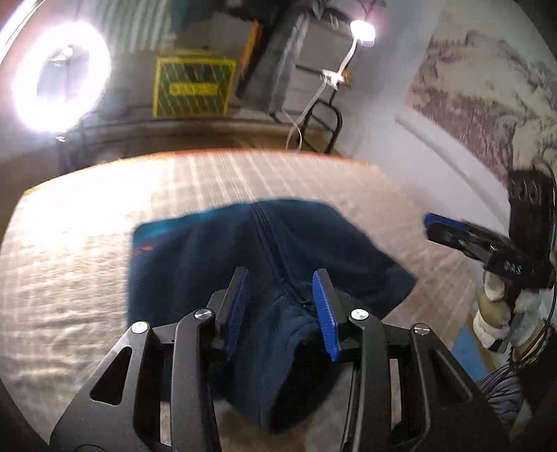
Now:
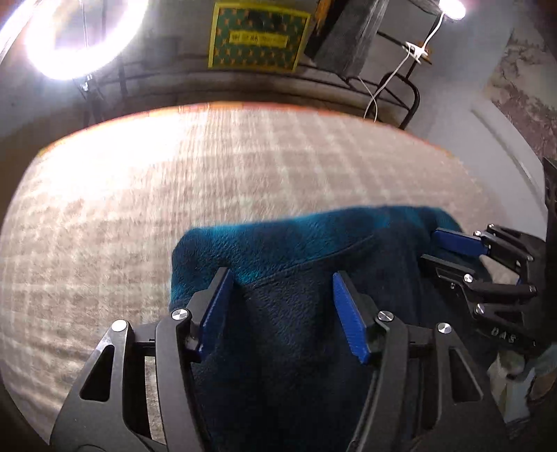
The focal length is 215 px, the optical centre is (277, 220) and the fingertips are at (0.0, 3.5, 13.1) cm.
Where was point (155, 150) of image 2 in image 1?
[127, 192]
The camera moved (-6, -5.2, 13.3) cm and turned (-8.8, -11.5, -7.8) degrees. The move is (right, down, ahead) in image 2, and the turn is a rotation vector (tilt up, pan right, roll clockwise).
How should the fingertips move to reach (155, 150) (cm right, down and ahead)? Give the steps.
In image 1: (127, 192)
Lens distortion: too large to triangulate
Depth: about 24.2 cm
Right of the camera: about -16.3 cm
Down from the camera: about -9.4 cm
Offset = (right, down, depth) - fingertips = (-16.3, -9.4, 24.2) - (0.0, 3.5, 13.1) = (-16.3, -12.9, 11.1) cm
Between the fingers? no
